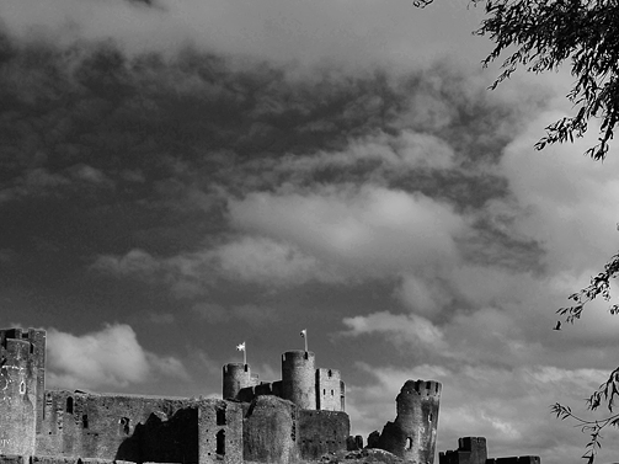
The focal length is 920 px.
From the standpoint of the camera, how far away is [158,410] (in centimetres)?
5073

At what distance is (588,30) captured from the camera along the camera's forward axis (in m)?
10.6

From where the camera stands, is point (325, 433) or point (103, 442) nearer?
point (103, 442)

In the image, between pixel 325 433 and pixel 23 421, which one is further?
pixel 325 433

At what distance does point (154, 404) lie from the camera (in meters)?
51.0

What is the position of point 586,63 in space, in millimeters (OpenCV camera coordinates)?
(3132, -1904, 10856)

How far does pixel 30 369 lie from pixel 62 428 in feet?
28.7

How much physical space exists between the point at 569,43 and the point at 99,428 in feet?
140

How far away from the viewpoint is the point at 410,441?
218 feet

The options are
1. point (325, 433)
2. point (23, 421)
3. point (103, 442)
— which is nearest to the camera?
point (23, 421)

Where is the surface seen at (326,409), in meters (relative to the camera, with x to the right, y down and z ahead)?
(1.20, 12.65, 65.40)

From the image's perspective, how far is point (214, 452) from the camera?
45.0m

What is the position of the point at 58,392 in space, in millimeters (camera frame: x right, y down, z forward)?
(-13407, 8540, 48124)

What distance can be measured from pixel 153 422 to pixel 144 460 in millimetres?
2081

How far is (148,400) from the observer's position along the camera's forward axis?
50911mm

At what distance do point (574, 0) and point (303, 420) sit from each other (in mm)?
49923

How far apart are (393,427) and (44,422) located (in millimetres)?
28926

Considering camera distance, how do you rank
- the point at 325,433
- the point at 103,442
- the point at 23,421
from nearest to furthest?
the point at 23,421, the point at 103,442, the point at 325,433

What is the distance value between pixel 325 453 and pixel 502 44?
48.9m

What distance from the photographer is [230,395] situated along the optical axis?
218 feet

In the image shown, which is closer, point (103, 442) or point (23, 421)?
point (23, 421)

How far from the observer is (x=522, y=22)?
11.2m

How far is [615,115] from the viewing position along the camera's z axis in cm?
1030
